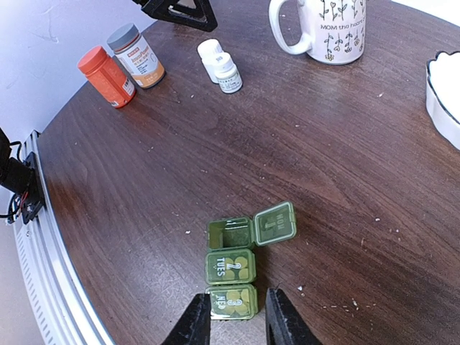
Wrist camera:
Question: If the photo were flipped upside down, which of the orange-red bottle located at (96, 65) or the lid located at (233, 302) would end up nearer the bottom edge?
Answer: the orange-red bottle

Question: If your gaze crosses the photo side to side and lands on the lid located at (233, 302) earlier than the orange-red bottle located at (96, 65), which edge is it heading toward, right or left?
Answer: left

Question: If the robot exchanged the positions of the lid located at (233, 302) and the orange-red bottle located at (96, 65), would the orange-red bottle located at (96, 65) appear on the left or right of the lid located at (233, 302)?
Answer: right

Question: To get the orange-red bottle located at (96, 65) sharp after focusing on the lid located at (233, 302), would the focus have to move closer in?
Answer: no

